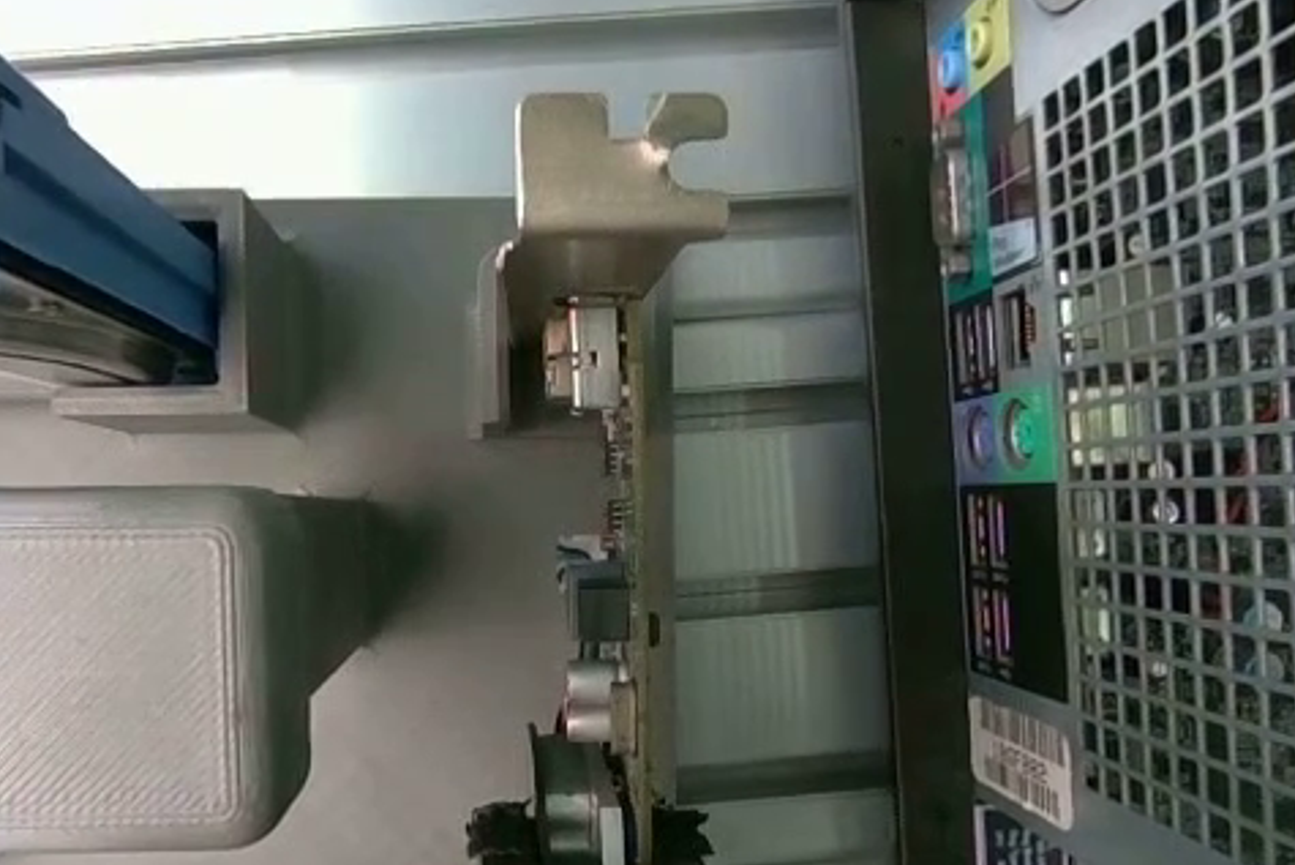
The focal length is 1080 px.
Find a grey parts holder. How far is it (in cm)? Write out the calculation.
Position in the image: (126, 645)
Opposite edges: (142, 491), (148, 851)
Span in the image = √((148 - 142)² + (851 - 491)²) = 360 px
True span ≈ 2.8 cm
Depth = focal length × true span / span in the image = 1080 × 2.8 / 360 = 8.4 cm
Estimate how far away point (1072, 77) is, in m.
0.162
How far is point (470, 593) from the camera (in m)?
0.223
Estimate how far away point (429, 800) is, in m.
0.225
